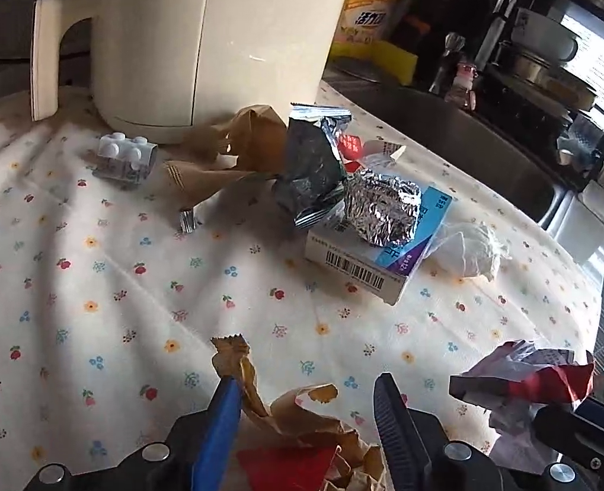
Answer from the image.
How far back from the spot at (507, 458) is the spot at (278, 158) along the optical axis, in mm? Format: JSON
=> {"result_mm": 110}
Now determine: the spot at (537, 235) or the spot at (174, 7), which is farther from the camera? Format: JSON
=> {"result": "spot at (537, 235)"}
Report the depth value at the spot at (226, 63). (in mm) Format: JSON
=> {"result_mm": 237}
